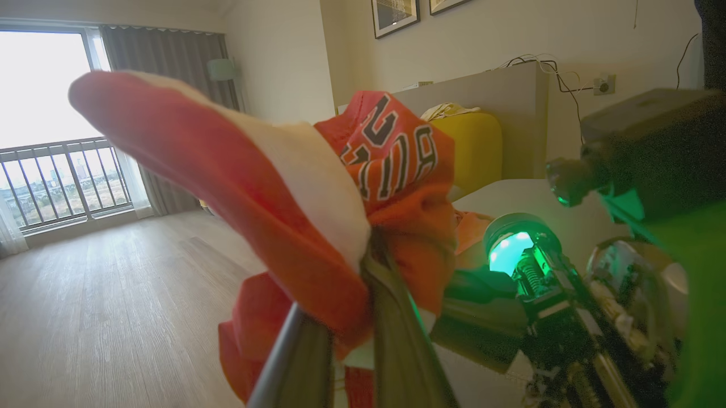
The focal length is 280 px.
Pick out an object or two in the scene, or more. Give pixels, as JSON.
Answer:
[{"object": "cloth", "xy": [317, 187]}]

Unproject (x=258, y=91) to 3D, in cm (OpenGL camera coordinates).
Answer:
(-106.9, 109.2, -288.8)

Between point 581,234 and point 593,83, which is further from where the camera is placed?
point 593,83

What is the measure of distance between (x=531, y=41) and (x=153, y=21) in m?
3.22

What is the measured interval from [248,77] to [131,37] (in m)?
1.08

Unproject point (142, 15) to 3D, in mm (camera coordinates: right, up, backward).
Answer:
(-2046, 1697, -2502)

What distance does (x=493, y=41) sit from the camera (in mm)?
1493

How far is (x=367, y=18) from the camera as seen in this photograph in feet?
6.39

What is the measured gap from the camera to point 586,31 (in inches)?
48.40

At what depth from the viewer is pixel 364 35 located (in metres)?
2.01

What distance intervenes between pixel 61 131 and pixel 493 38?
3.42m

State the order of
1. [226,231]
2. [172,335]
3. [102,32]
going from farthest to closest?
[102,32] > [226,231] > [172,335]

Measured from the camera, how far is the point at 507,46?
1.46 meters

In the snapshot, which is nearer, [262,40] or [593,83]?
[593,83]

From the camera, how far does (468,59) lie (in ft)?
5.26

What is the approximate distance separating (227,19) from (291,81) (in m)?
1.25

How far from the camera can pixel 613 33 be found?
117.0 centimetres

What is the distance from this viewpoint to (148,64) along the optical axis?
263.3 centimetres
